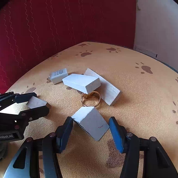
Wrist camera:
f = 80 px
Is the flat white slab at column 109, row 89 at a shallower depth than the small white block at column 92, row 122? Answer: No
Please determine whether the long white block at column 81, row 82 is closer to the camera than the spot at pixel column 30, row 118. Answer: No
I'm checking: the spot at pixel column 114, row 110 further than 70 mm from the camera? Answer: Yes
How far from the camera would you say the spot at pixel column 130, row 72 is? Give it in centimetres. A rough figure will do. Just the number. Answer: 20
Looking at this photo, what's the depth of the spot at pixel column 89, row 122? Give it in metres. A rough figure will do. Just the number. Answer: 0.10
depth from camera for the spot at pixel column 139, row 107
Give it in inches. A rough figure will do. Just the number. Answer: 5
